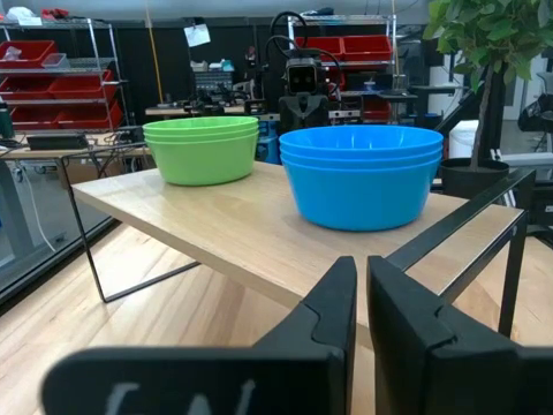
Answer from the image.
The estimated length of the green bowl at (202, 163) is 3.8 inches.
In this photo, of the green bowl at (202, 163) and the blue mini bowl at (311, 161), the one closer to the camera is the blue mini bowl.
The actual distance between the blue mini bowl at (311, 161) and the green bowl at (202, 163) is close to 6.8 inches.
